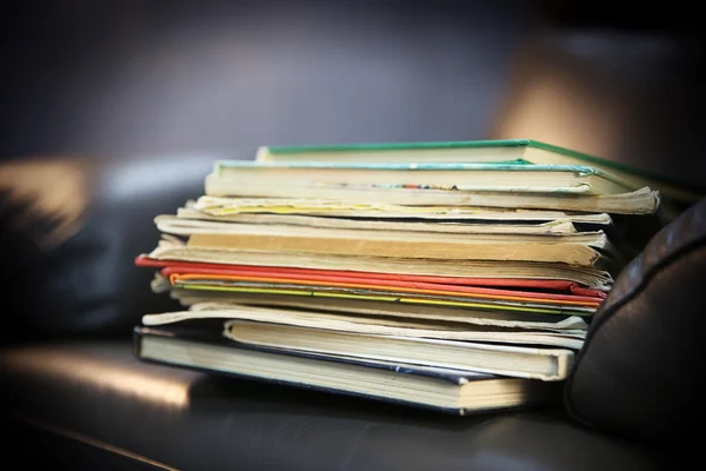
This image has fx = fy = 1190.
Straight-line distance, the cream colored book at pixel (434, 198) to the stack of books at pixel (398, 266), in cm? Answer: About 4.7 cm
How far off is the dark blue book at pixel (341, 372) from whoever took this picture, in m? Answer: About 0.682 m
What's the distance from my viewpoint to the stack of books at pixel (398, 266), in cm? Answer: About 71.4 cm
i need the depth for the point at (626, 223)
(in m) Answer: About 0.771 m
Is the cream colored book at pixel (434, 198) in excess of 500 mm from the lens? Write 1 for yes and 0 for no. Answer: 1
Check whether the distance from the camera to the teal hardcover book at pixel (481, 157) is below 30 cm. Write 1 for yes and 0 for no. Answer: 0
